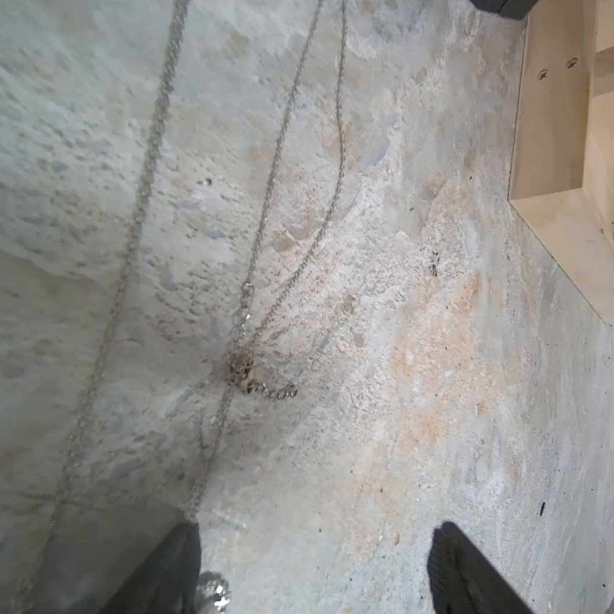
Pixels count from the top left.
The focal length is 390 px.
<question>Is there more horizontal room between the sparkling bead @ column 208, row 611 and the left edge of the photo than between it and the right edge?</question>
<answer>no</answer>
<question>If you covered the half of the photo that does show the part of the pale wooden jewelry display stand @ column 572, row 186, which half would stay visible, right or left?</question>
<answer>left</answer>
